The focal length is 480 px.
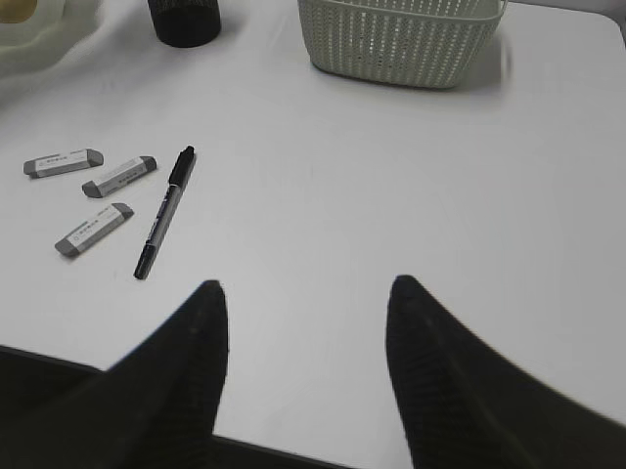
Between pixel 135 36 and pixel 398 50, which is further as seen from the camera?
pixel 135 36

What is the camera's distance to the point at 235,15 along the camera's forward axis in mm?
590

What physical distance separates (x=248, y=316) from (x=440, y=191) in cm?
20.3

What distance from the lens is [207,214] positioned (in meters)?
0.41

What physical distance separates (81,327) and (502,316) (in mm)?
309

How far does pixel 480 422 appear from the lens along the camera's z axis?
0.07 meters

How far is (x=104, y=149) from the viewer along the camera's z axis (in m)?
0.45

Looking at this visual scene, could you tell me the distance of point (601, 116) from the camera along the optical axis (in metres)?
0.50

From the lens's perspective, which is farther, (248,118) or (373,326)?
(248,118)

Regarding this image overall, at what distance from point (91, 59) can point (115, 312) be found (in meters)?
0.32

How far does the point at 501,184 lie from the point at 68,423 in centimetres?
43.0

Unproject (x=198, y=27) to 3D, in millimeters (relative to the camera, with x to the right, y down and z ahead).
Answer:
(-131, -213, 543)

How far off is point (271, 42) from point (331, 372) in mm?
389

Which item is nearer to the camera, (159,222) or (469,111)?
(159,222)

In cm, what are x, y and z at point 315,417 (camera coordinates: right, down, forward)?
(0.0, 13.2, 31.7)

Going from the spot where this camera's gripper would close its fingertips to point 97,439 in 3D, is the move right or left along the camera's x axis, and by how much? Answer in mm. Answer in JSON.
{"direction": "left", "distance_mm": 26}

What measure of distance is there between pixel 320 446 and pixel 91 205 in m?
0.27

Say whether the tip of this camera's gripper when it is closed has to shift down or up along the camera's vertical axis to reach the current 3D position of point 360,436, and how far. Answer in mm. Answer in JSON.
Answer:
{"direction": "down", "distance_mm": 116}

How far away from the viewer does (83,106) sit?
1.598 feet

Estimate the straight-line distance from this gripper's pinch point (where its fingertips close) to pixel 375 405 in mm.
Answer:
228

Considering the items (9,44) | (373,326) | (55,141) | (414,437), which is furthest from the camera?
(9,44)

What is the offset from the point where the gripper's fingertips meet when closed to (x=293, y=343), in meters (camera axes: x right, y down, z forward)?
(-0.014, 0.066, 0.224)

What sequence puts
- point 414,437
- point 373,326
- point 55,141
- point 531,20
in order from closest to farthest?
point 414,437 < point 373,326 < point 55,141 < point 531,20

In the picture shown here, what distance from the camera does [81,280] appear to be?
1.216ft

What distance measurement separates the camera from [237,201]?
1.376ft

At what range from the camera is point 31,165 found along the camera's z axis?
1.410 feet

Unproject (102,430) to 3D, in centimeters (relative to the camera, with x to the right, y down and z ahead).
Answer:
(-2.7, 2.7, 6.2)
